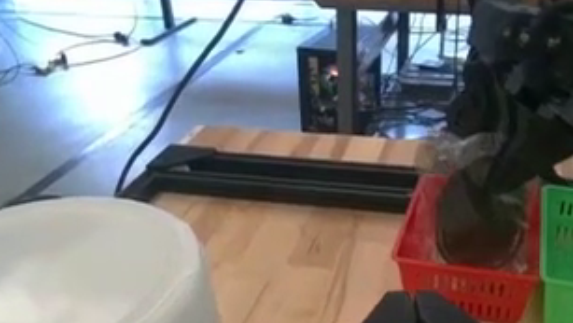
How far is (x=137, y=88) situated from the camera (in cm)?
379.8

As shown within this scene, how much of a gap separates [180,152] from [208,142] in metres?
0.06

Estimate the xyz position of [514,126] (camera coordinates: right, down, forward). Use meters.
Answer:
(0.164, -0.026, 0.422)

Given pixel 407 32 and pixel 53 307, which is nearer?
pixel 53 307

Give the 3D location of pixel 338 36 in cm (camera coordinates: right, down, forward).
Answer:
(17.8, -40.9, 202.9)

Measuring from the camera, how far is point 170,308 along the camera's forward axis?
17.1 cm

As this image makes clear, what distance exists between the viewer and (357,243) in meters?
0.58

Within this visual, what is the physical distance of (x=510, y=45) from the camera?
1.249 feet

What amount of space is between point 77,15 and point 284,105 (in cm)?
256.5

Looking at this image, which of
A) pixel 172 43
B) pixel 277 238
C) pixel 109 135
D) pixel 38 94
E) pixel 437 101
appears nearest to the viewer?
pixel 277 238

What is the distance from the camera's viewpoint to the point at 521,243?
0.48 m

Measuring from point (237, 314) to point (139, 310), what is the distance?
339 millimetres

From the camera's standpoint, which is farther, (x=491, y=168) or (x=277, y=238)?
(x=277, y=238)

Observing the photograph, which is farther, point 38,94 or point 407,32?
point 38,94

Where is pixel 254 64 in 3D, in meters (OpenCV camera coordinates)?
(-0.185, -0.605, 3.943)

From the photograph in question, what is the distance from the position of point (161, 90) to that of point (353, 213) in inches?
127.69

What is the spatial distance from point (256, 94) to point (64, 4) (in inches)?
100.46

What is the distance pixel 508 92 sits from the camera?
1.411 feet

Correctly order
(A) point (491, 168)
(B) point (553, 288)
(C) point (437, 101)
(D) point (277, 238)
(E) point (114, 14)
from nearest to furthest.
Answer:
(B) point (553, 288) < (A) point (491, 168) < (D) point (277, 238) < (C) point (437, 101) < (E) point (114, 14)

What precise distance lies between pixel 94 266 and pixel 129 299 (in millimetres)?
23

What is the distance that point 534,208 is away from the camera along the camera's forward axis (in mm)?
546

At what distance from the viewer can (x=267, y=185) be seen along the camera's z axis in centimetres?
66.7

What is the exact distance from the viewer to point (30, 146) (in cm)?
309.9
